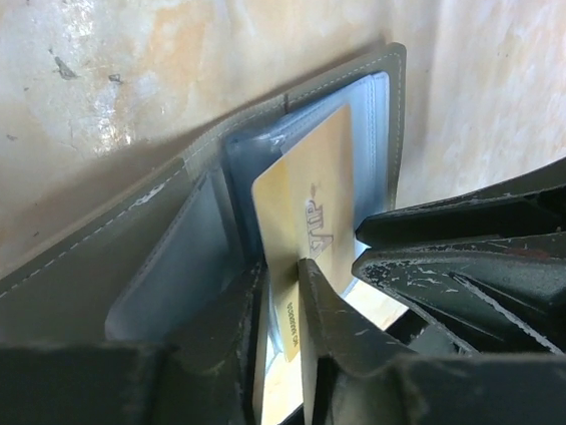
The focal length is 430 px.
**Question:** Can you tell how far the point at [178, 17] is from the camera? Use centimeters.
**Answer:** 10.6

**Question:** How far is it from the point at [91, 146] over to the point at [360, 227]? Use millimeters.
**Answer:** 112

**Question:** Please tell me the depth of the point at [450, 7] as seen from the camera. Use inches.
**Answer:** 7.5

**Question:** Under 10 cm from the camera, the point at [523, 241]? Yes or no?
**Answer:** no

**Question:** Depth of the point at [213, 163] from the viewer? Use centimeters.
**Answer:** 12.7

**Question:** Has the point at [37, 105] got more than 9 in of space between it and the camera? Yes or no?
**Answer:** no

